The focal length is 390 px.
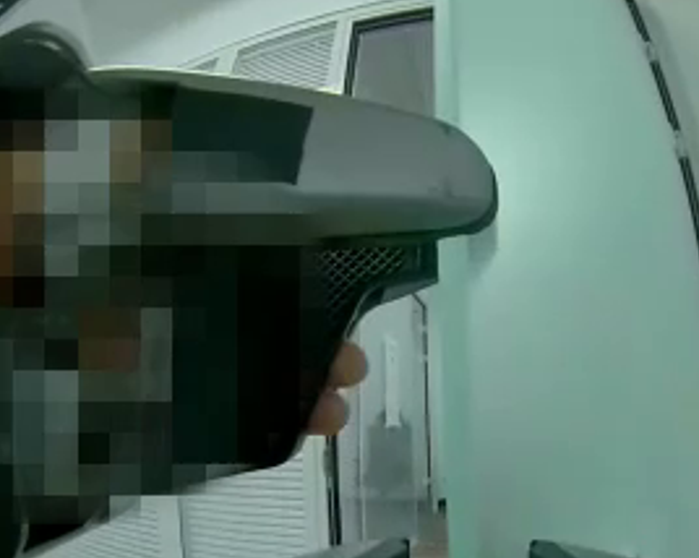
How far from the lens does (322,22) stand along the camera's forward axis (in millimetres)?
1141

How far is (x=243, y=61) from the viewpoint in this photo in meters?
1.227

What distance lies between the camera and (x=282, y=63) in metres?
1.155

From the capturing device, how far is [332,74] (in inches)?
41.49

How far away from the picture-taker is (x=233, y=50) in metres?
1.248

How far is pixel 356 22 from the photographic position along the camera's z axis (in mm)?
1097
